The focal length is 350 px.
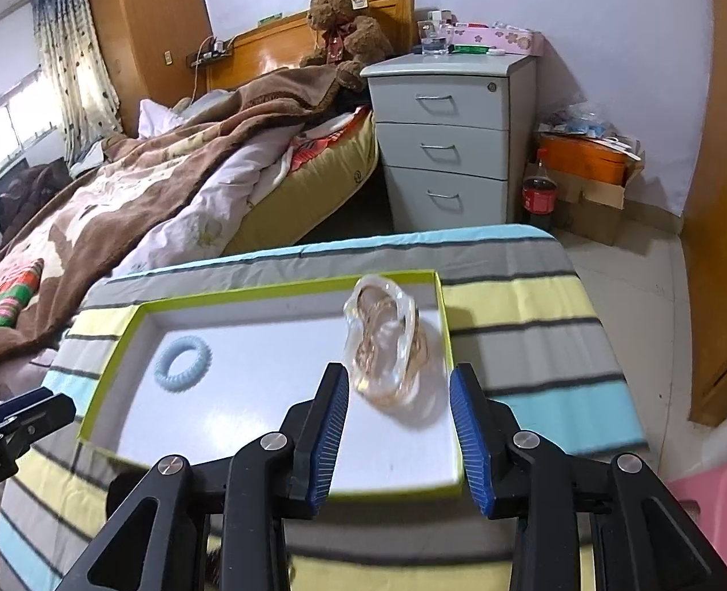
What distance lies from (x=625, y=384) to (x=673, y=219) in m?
1.25

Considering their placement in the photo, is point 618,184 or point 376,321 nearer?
point 376,321

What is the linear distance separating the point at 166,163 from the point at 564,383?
1.27 metres

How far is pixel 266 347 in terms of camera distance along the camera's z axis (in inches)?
10.46

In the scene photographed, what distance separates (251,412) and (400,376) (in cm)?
11.1

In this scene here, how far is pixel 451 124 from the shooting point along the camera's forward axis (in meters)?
0.80

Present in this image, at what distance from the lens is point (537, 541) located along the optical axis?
0.04 m

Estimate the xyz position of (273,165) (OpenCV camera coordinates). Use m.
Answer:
(-0.230, -0.322, 0.820)

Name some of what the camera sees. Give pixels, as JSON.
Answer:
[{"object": "light-blue spiral hair tie", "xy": [183, 364]}]

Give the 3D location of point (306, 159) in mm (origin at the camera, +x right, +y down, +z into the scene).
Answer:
(-154, -349, 858)

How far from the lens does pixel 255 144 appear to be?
2.550 ft

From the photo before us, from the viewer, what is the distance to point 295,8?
1249 millimetres

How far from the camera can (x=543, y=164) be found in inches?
35.75

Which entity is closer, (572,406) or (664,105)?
(572,406)

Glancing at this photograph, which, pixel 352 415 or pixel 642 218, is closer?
pixel 352 415

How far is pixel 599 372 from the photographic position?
19.0 cm

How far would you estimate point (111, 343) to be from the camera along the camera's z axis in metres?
0.31

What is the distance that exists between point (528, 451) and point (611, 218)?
112.4cm
